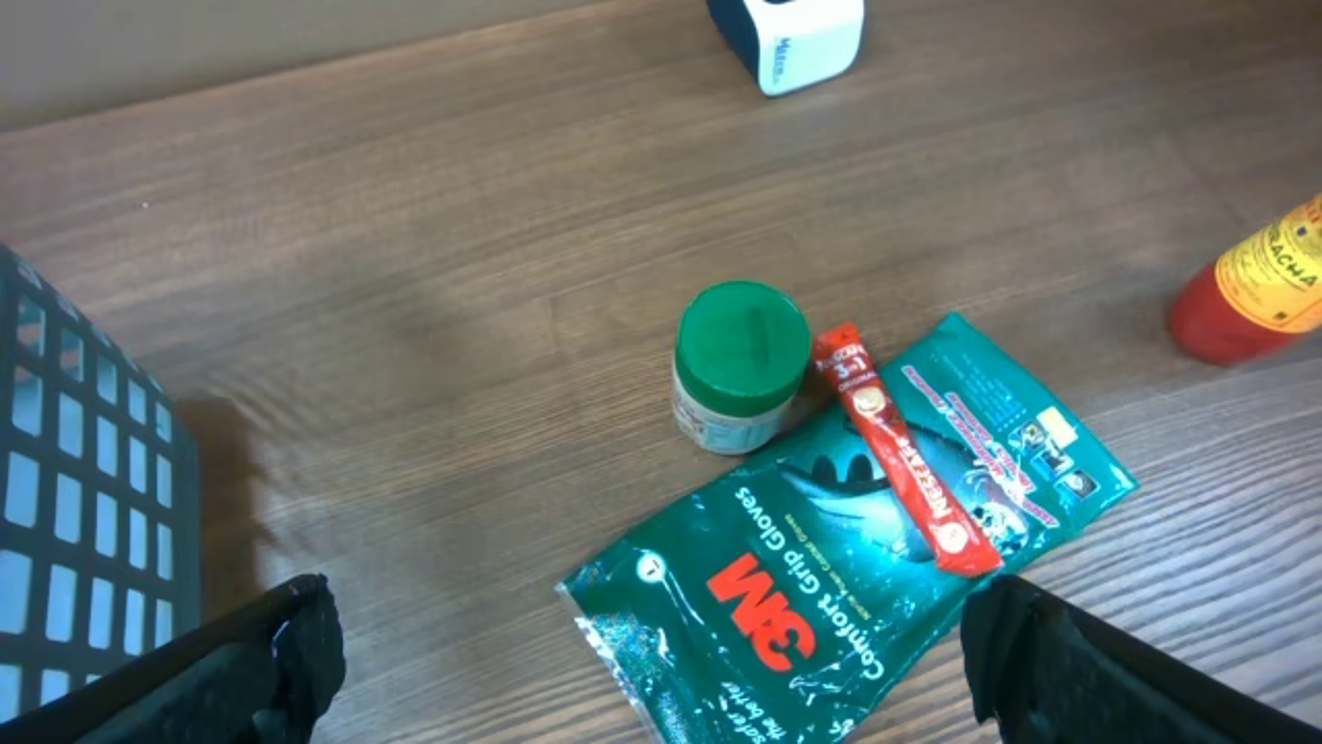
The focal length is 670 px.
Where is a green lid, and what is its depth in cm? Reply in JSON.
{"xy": [740, 348], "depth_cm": 32.5}
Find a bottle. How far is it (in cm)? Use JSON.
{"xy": [1246, 311], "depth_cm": 37.2}
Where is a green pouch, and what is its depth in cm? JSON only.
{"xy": [769, 600], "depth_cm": 33.6}
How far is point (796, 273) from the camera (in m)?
0.445
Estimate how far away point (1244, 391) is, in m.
0.407
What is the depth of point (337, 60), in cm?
53.9
